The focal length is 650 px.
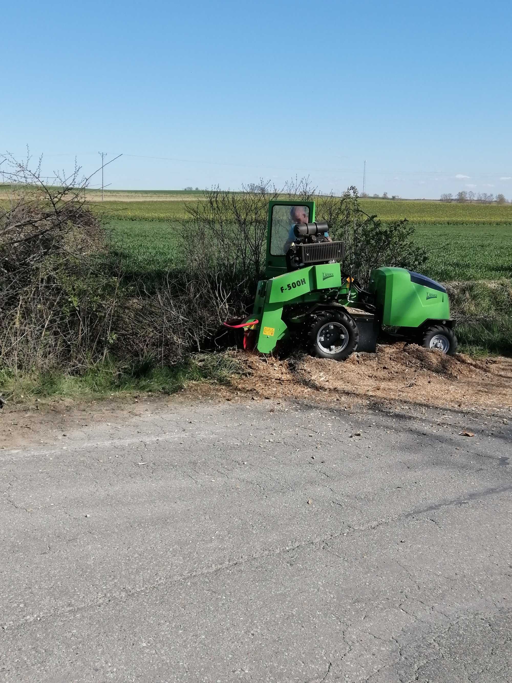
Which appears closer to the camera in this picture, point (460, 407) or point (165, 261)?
point (460, 407)

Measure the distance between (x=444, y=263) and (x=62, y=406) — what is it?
16977mm

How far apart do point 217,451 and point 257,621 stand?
2621 mm

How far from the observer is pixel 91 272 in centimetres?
988

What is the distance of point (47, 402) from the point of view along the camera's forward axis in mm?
7508

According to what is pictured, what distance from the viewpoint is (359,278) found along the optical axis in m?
13.8

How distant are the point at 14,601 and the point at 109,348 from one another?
6309mm

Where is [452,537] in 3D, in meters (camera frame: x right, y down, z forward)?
(1.39, 1.39, 4.62)

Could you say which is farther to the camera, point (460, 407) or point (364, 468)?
point (460, 407)

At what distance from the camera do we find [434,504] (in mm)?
5160

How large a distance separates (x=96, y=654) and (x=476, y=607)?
217cm

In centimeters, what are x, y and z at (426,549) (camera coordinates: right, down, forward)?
(116, 141, 444)

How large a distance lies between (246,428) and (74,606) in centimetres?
341

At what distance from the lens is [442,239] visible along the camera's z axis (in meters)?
40.8

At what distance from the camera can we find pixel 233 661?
10.6 feet

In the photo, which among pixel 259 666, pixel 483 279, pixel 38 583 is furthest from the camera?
pixel 483 279

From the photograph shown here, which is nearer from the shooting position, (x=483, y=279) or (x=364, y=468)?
(x=364, y=468)

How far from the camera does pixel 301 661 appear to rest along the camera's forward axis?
327cm

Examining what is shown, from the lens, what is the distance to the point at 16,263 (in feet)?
29.3

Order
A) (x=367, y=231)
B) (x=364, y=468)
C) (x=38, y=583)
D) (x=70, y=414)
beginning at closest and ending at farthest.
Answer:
1. (x=38, y=583)
2. (x=364, y=468)
3. (x=70, y=414)
4. (x=367, y=231)

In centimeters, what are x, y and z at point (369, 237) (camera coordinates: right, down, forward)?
(236, -218, 1364)

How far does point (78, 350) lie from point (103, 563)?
5631 millimetres

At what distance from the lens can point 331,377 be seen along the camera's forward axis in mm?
9008
